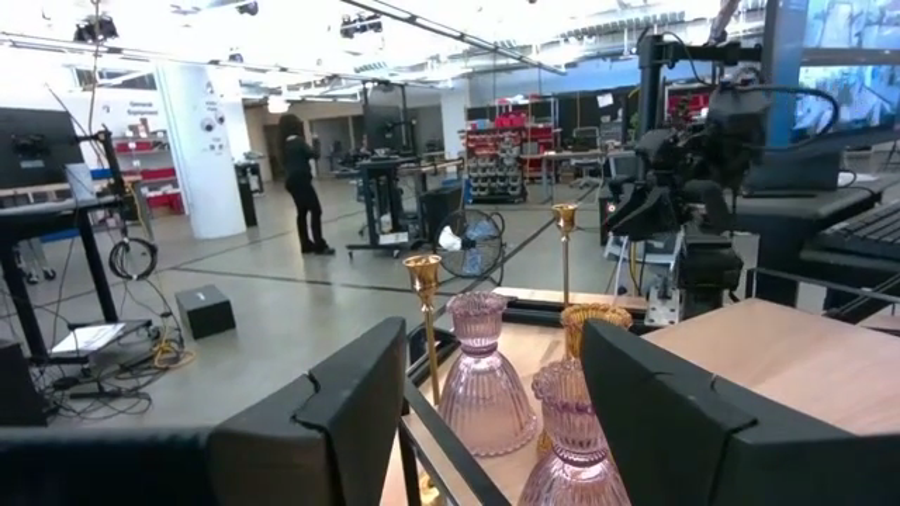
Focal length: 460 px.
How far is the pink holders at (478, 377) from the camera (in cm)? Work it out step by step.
Actual size ≈ 11.2 cm
Endpoints: (457, 296), (499, 456)
Apparent size = √((499 − 457)² + (456 − 296)²) = 165 px
Depth = focal length × actual size ÷ apparent size = 460 × 11.2 ÷ 165 = 31.2 cm
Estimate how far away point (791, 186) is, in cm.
92.3
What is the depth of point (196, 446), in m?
0.04
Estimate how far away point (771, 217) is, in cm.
83.8
